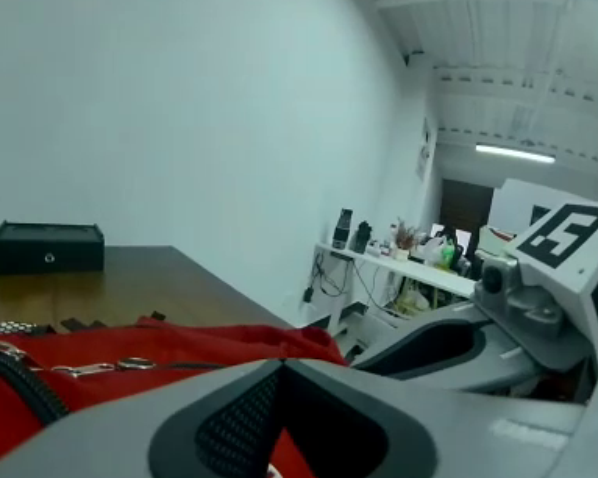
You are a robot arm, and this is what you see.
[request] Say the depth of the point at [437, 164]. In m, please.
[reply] Along the camera's viewing axis, the point at [437, 164] is 4.28 metres out.
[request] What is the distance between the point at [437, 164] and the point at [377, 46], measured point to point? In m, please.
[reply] The actual distance between the point at [437, 164] and the point at [377, 46] is close to 3.40 metres.
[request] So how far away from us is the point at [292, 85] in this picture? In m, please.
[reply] The picture puts the point at [292, 85] at a depth of 1.03 metres.
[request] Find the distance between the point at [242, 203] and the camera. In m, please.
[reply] The depth of the point at [242, 203] is 0.99 metres.
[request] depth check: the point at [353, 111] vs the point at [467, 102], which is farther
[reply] Between the point at [467, 102] and the point at [353, 111], the one that lies farther from the camera is the point at [467, 102].
